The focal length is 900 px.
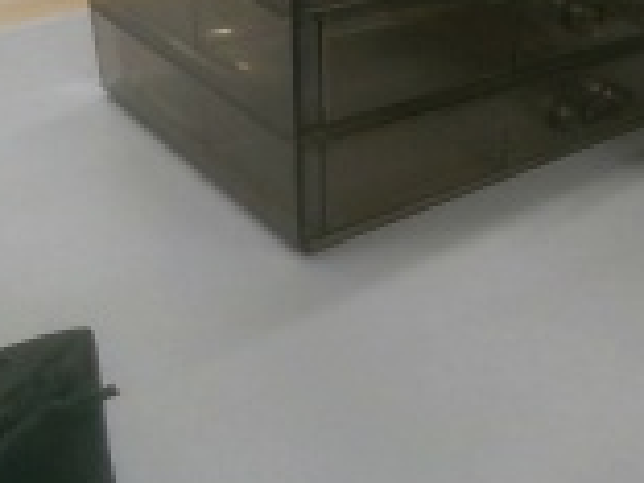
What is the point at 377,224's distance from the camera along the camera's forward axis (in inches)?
10.70

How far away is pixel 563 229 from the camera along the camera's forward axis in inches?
10.71

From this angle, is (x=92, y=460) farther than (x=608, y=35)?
No

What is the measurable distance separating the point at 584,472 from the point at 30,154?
0.673 feet

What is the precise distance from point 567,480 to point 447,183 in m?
0.12

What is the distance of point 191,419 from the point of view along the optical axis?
0.21 metres

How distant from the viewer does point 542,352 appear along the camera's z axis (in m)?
0.22

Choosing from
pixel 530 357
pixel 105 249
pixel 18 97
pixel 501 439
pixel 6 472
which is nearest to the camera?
pixel 6 472

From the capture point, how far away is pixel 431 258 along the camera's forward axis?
259 millimetres

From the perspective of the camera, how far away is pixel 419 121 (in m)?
0.26

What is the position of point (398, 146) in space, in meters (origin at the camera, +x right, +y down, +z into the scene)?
(0.023, -0.027, 0.262)

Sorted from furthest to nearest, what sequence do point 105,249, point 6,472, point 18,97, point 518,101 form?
point 18,97, point 518,101, point 105,249, point 6,472

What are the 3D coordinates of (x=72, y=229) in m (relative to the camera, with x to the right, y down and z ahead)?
(-0.071, -0.003, 0.270)

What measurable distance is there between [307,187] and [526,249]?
6.7 cm

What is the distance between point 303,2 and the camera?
0.729ft

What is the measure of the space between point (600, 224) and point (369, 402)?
10.8cm

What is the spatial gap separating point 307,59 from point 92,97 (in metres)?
0.13

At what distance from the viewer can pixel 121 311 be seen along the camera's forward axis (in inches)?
9.40

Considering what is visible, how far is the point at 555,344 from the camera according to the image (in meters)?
0.23

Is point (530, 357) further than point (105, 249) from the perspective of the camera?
No

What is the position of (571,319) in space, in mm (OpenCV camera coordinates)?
(67, 21, 235)

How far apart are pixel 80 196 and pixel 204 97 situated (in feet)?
0.16

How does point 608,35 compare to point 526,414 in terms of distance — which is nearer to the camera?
point 526,414
